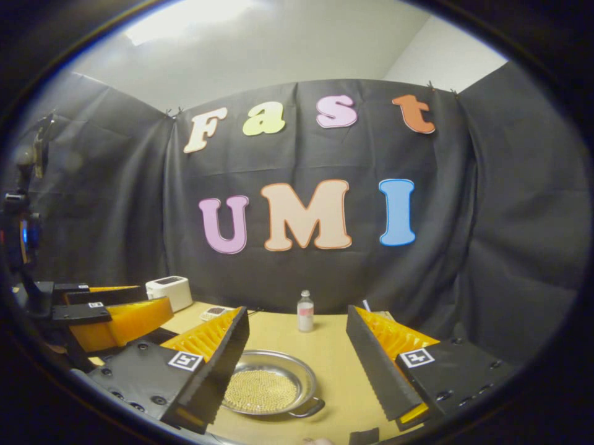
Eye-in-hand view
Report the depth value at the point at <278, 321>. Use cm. 77.5
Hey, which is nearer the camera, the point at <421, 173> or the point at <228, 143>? point at <421, 173>
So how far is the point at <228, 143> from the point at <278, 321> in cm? 105.0
